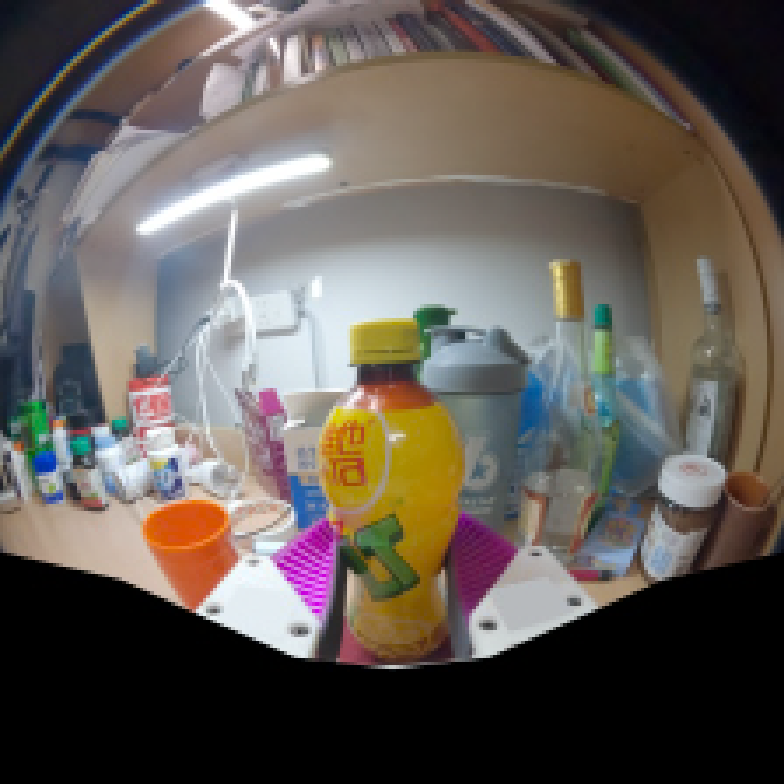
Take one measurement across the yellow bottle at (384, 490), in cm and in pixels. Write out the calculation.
True size ~ 4.2 cm
Edge pixels: (327, 490), (456, 490)
Size in the image = 456 - 327 = 129 px
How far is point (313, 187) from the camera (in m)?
0.371
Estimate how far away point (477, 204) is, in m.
0.495
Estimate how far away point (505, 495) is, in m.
0.240
